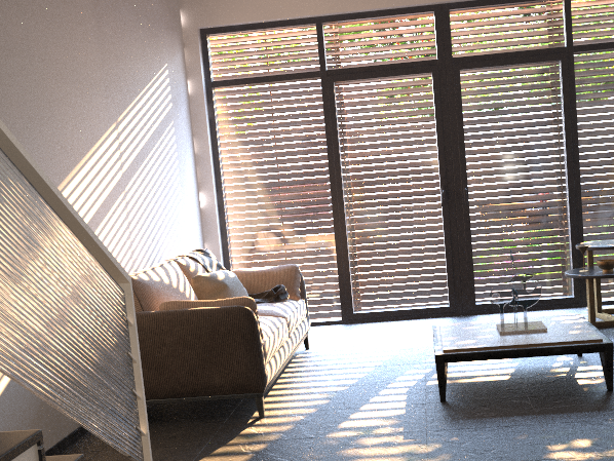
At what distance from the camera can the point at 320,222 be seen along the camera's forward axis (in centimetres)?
883

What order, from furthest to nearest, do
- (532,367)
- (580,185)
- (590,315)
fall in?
(580,185) > (590,315) > (532,367)

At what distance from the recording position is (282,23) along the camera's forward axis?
8691mm

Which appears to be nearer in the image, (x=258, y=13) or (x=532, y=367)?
(x=532, y=367)

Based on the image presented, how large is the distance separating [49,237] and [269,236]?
19.7 ft

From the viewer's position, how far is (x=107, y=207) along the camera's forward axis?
623 cm

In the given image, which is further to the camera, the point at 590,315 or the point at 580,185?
the point at 580,185

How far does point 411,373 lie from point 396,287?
255 cm

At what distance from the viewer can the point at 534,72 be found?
8.49 meters

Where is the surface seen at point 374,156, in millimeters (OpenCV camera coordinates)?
(645, -702, 8729)

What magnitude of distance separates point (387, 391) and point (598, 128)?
3985 mm

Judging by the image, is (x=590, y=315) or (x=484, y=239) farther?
(x=484, y=239)

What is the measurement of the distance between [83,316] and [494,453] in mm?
2174

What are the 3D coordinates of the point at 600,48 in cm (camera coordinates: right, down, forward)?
(268, -166, 835)

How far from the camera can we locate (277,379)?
21.3 feet

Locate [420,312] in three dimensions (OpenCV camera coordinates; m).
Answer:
(1.09, 0.79, 8.68)

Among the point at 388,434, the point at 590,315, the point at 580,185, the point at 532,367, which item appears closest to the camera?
the point at 388,434

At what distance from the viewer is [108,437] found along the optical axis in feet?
10.6

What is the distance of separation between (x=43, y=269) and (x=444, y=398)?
315 cm

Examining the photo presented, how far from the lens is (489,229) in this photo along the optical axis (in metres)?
8.62

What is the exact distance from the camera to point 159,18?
26.2 feet

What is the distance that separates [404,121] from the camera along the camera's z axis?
867cm

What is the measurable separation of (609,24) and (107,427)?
22.1ft
